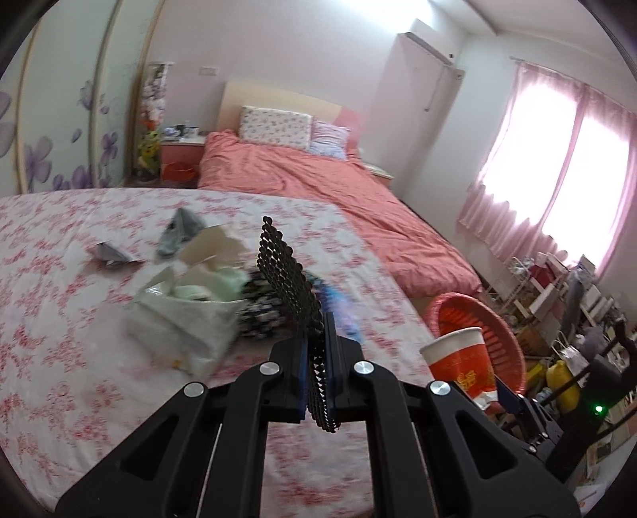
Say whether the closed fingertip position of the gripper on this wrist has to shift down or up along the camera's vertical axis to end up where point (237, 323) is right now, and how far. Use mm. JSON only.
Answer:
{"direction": "down", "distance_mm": 29}

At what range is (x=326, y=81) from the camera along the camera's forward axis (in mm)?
2065

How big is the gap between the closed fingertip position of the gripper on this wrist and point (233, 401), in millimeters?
76

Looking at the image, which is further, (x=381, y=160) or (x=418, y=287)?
(x=381, y=160)

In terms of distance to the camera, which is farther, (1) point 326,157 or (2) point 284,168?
(1) point 326,157

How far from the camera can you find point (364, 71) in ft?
6.856

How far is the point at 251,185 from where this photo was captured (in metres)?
1.225

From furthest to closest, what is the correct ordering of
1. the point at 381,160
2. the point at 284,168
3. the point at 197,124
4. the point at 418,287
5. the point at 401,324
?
the point at 381,160 → the point at 197,124 → the point at 284,168 → the point at 418,287 → the point at 401,324

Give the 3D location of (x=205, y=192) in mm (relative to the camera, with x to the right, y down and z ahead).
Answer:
(-245, -148, 484)

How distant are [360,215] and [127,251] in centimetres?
120.9

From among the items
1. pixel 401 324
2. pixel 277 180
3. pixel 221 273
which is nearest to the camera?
pixel 221 273

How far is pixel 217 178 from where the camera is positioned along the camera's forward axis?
1227 mm

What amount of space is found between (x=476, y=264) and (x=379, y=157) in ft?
5.825

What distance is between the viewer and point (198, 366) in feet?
0.624

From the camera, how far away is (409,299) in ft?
3.178

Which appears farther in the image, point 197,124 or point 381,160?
point 381,160

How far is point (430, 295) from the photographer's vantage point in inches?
40.34

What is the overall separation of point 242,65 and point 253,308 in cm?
248.6

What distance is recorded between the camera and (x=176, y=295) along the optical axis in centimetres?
22.8

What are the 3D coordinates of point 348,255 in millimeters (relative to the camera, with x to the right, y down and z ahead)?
(56, -9, 451)

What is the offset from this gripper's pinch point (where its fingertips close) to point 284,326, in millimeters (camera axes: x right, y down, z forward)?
(-33, 33, 113)

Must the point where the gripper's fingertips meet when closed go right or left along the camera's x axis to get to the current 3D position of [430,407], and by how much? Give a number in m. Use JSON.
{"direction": "right", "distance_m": 0.034}

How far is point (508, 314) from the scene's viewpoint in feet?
5.643

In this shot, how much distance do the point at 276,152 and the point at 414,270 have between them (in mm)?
1510

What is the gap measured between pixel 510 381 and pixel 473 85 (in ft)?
11.350

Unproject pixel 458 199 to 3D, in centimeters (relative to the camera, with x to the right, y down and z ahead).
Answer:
(171.1, -74.1, 256.9)

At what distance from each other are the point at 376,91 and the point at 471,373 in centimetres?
298.2
